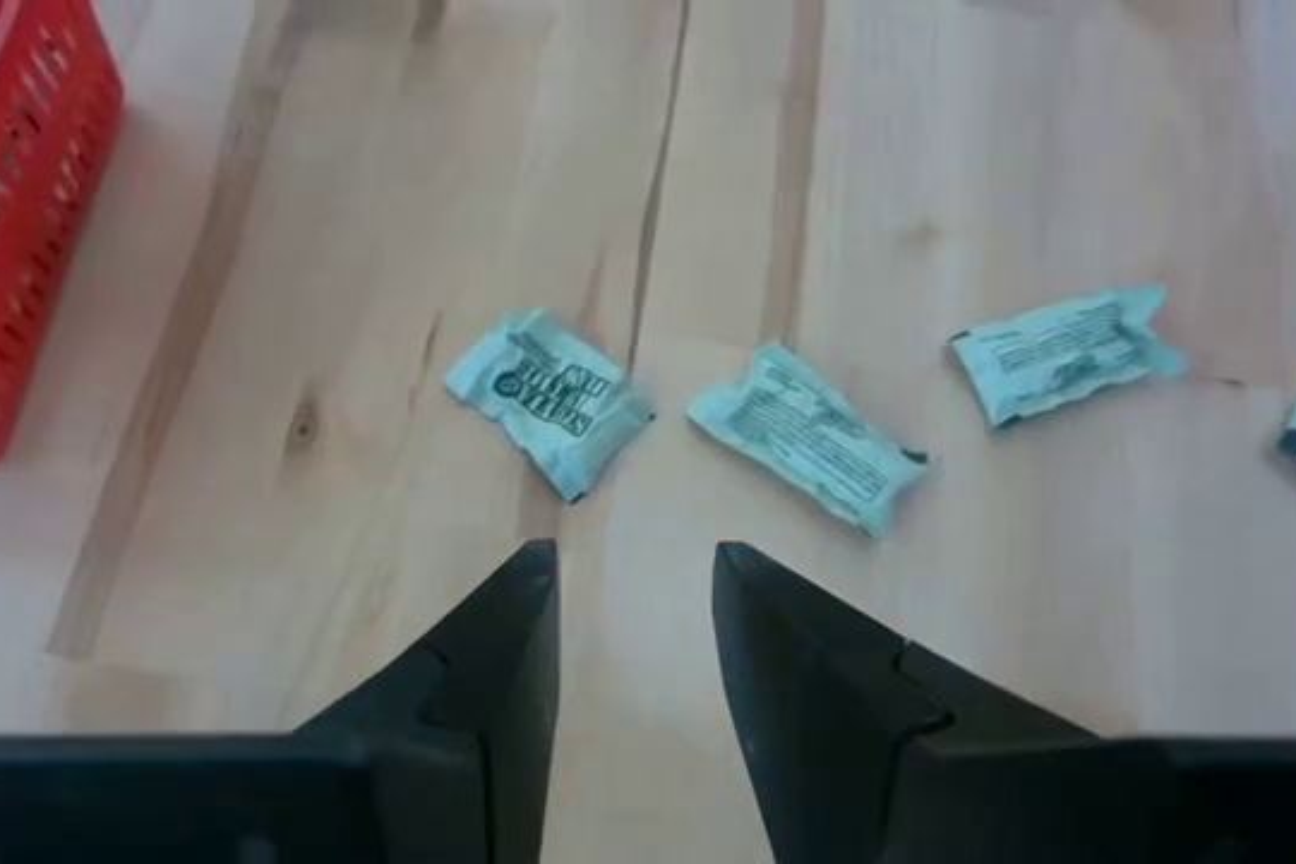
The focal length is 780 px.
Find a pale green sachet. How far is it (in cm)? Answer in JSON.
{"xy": [543, 385], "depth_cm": 20.6}
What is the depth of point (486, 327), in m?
0.215
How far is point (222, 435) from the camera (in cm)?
20.6
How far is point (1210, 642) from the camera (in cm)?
18.7
